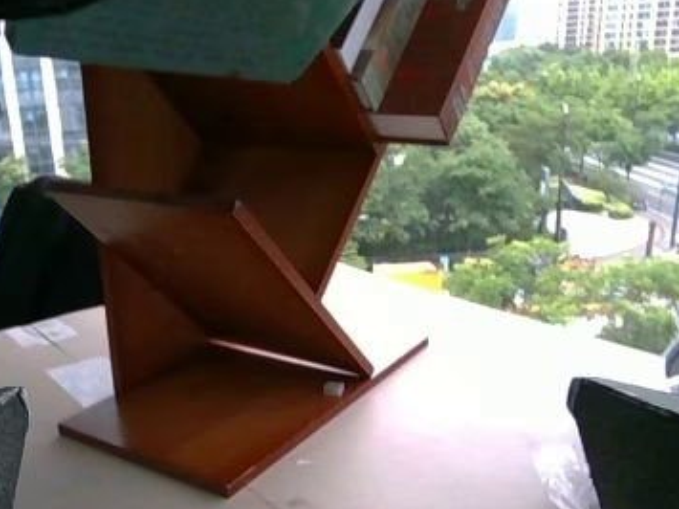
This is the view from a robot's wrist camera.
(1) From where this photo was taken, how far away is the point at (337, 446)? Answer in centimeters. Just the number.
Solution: 49.5
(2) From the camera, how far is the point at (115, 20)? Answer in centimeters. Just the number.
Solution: 32.6
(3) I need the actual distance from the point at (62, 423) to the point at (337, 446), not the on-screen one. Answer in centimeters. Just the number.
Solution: 19.1
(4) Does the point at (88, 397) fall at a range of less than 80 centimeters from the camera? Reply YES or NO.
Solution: YES.
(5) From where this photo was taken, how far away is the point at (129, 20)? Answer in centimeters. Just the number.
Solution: 32.9
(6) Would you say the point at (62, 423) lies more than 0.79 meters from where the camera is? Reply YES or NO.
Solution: NO.
